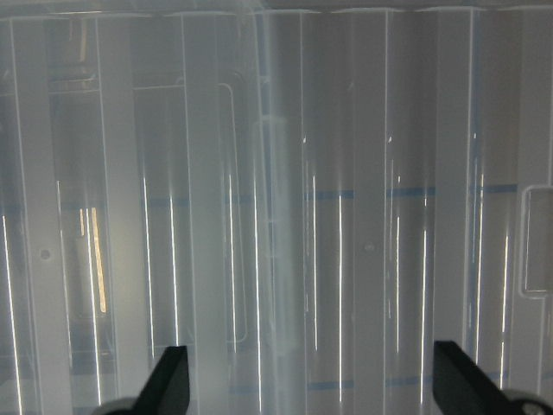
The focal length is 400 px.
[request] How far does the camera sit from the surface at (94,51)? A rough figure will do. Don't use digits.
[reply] forty-five centimetres
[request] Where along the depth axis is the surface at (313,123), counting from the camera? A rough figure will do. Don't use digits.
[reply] forty-seven centimetres
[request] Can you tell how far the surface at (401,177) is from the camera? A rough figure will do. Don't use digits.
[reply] forty-eight centimetres
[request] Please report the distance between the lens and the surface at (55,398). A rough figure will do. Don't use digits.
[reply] forty-nine centimetres
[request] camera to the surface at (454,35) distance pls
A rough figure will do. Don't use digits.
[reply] forty-six centimetres
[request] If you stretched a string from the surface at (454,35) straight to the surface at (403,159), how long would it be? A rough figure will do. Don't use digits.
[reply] fifteen centimetres
